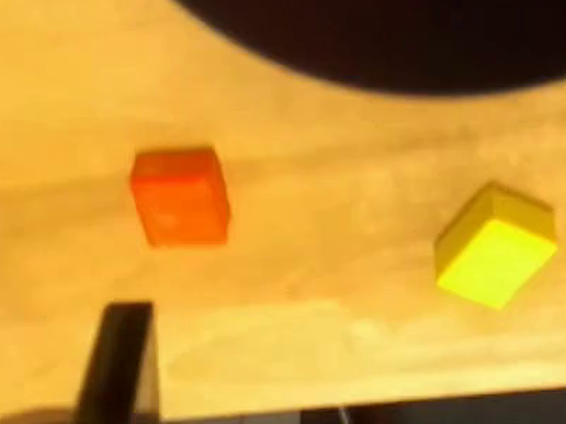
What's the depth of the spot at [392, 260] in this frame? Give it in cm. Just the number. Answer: 38.5
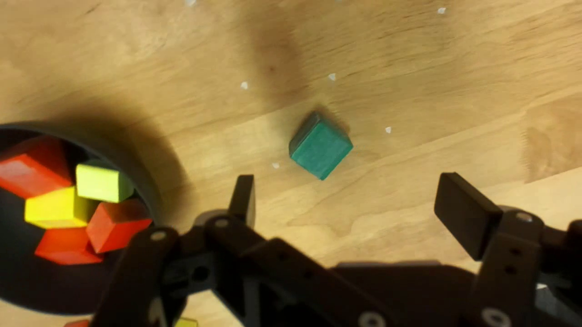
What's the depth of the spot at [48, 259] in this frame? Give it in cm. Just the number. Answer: 29.3
